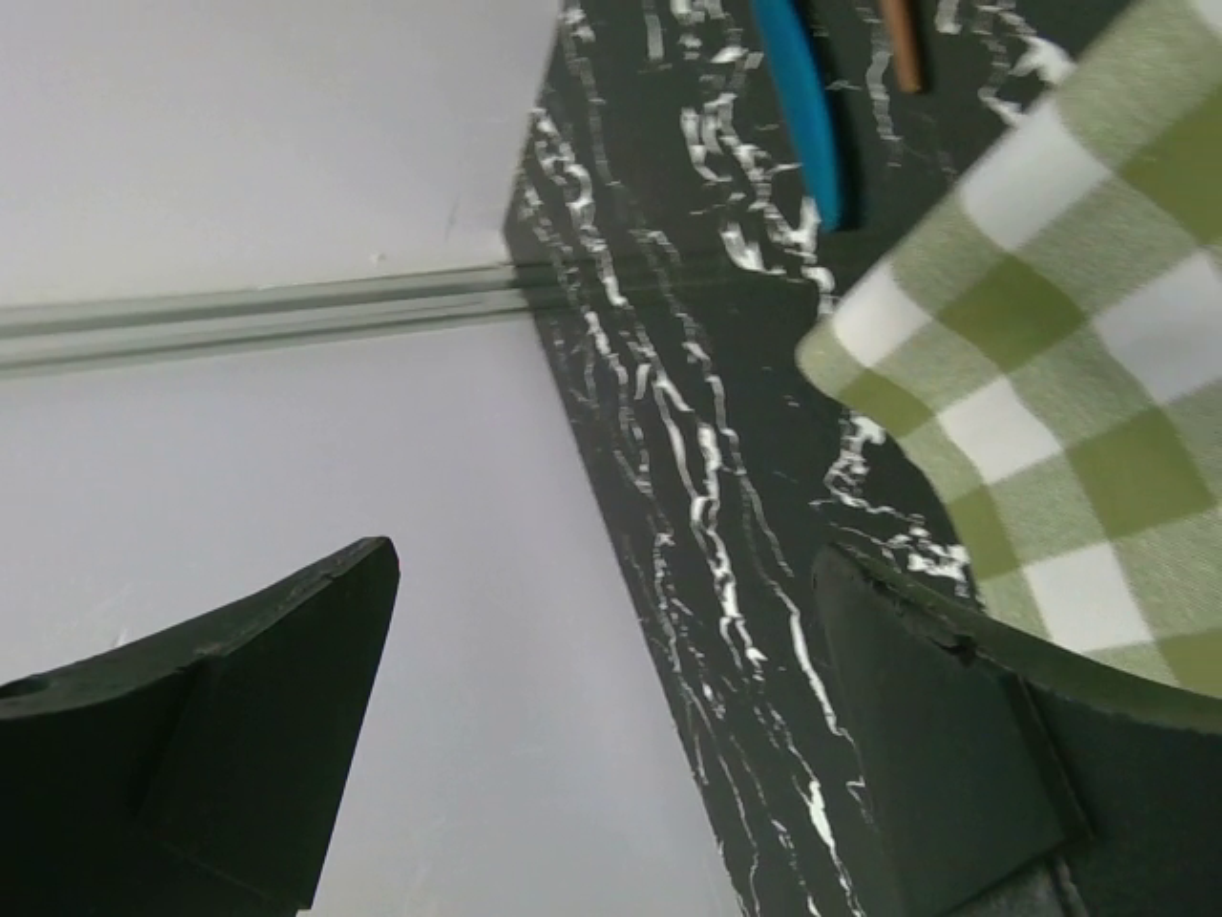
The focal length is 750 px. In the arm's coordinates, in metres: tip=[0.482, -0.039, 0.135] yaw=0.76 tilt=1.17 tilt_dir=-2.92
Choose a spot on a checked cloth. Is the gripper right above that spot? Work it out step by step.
Checked cloth: pixel (1033, 342)
Where the gripper would land: (990, 475)
Error right in the image ≈ 0.008 m
Error up in the image ≈ 0.038 m
Image right, in the arm's axes = (cos(yaw), sin(yaw)) = (cos(0.76), sin(0.76)) = (0.725, 0.689)
Image up, in the arm's axes = (-sin(yaw), cos(yaw)) = (-0.689, 0.725)
Move = error right × image right + error up × image up = 0.008 × (0.725, 0.689) + 0.038 × (-0.689, 0.725) = (-0.020, 0.033) m
New position = tip + move = (0.482, -0.039) + (-0.020, 0.033) = (0.462, -0.006) m
Length of the move = √((-0.020)² + 0.033²) = 0.039 m
Lined up (within 0.02 m)? 0.039 ≥ 0.02, so no
